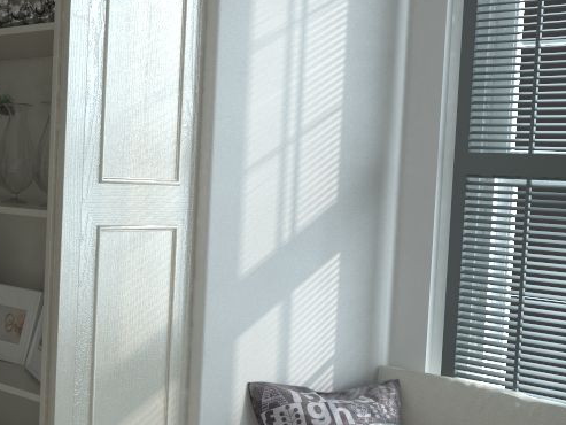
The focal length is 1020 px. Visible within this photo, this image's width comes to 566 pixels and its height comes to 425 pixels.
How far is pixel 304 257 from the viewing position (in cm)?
264

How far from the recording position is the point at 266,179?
2.51 meters

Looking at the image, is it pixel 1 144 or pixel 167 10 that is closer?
pixel 167 10

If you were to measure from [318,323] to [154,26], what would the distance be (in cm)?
92

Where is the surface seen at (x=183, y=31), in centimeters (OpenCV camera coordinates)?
(-23, -41, 230)

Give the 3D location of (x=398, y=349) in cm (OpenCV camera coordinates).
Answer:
(33, 39, 297)

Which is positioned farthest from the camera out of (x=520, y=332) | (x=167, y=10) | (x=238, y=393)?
(x=520, y=332)

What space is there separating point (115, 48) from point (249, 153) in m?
0.46

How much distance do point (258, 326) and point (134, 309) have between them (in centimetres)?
39

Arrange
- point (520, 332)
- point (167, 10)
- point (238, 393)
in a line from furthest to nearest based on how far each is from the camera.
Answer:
point (520, 332), point (238, 393), point (167, 10)

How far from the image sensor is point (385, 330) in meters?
2.95

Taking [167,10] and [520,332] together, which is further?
[520,332]

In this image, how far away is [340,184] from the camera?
2741 mm

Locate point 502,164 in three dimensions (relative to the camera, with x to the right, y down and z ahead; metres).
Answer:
(0.57, -0.12, 2.75)

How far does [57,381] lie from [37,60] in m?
1.03

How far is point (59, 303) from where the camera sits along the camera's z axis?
2.07m

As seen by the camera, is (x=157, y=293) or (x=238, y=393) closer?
(x=157, y=293)

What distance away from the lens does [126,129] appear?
7.19 feet

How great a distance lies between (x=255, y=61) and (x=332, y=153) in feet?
1.26

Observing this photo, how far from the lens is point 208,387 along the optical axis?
7.84 ft

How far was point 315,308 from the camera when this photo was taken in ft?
8.83

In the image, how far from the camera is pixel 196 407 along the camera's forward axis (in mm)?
2372

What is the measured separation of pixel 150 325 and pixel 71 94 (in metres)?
0.56
